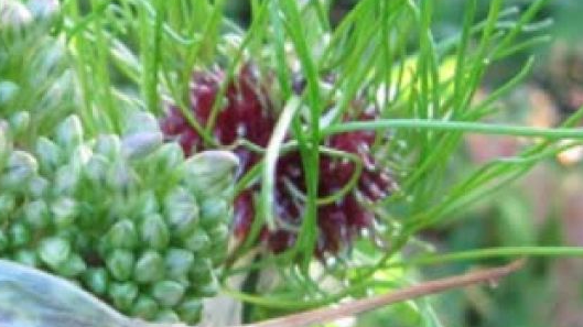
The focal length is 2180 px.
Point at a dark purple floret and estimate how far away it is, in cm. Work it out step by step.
Pixel: (248, 142)
Edge pixels: (190, 95), (373, 224)
Span in the image = √((373 - 190)² + (224 - 95)²) = 224 px
Actual span ≈ 2.1 cm
Depth = focal length · actual span / span in the image = 2180 · 2.1 / 224 = 20.4 cm
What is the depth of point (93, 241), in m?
0.18
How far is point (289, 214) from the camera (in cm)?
20.5
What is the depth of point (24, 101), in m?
0.18
